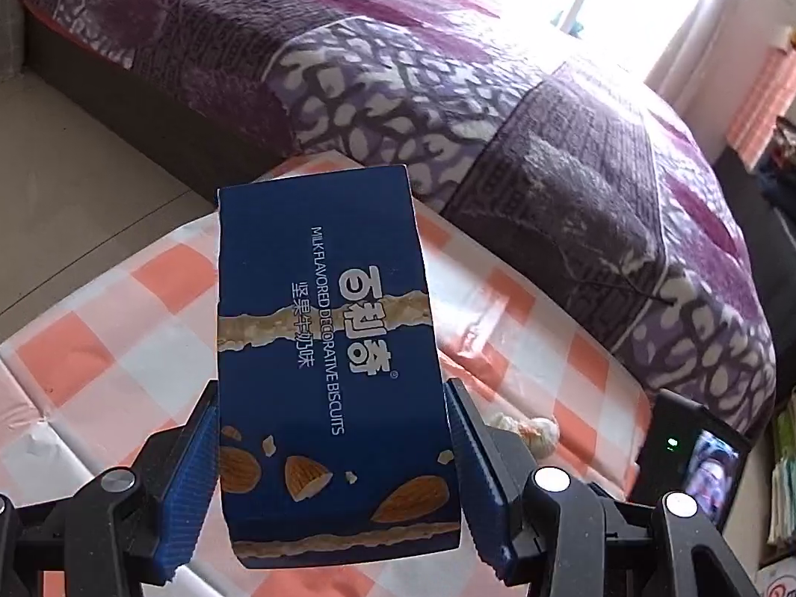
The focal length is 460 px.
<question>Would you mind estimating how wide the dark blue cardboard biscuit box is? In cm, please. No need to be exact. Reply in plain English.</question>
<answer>Measured across, the dark blue cardboard biscuit box comes to 5 centimetres.</answer>
